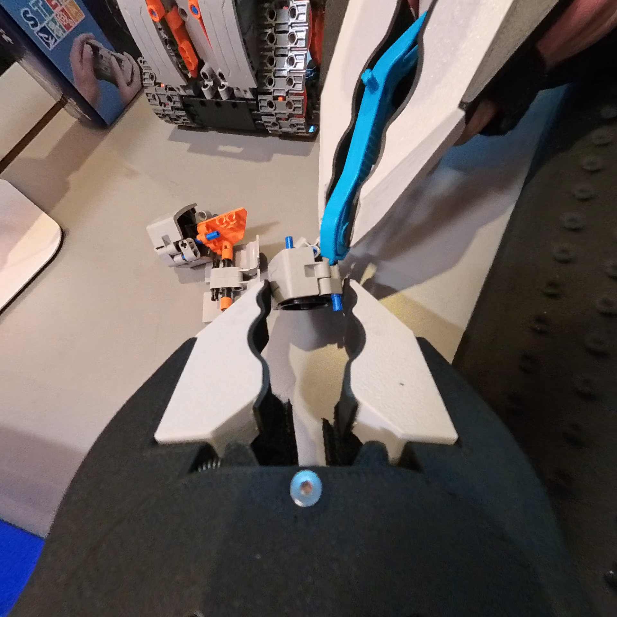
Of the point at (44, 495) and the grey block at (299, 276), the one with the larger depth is the point at (44, 495).
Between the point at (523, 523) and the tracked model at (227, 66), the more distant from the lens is the tracked model at (227, 66).
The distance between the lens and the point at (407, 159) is 10.5 cm.
